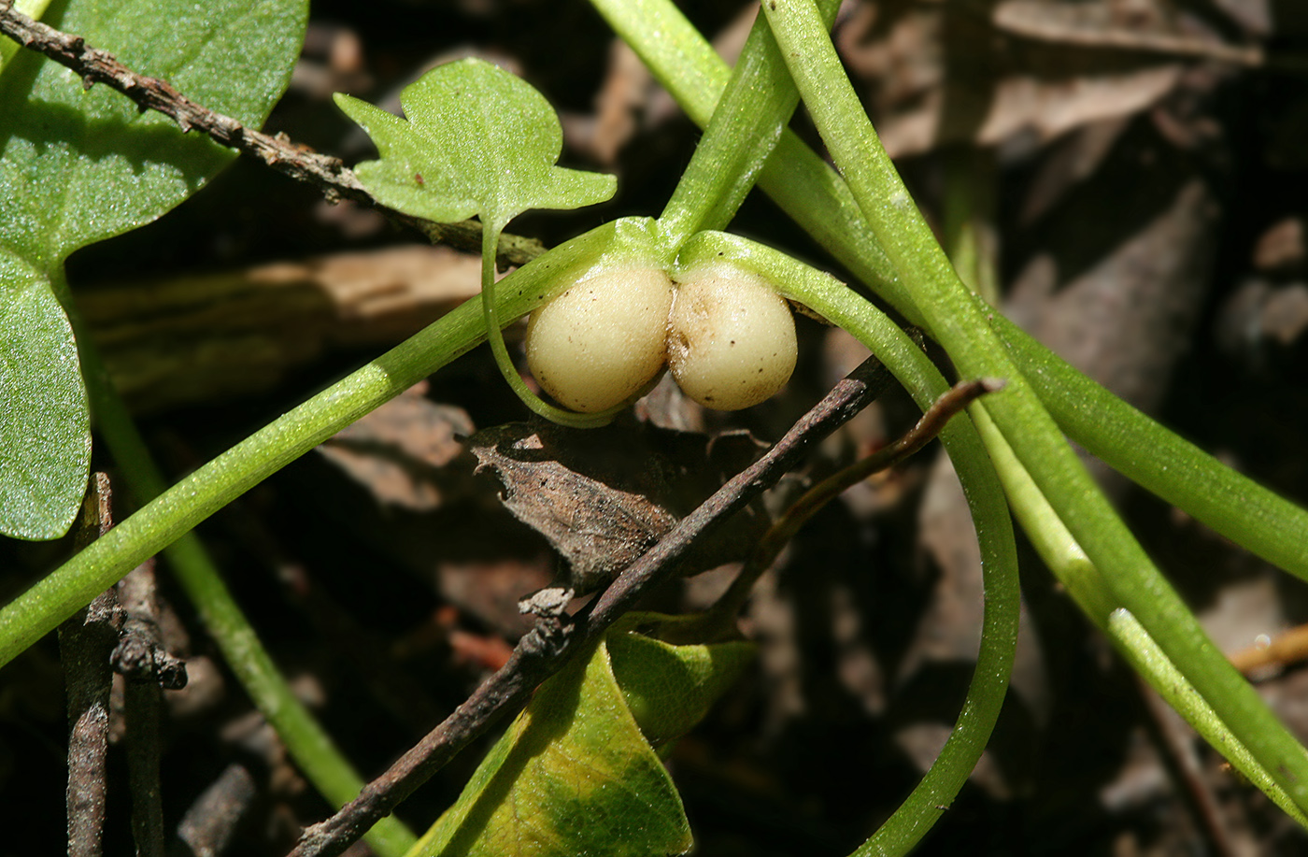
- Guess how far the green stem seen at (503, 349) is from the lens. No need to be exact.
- 5 cm
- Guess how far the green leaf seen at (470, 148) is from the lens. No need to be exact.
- 5 cm
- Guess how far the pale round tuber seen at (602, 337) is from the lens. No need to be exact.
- 5 cm
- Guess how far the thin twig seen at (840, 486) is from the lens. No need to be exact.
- 6 cm
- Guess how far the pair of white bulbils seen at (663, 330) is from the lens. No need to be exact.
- 6 cm
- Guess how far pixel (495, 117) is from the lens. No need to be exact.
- 6 cm
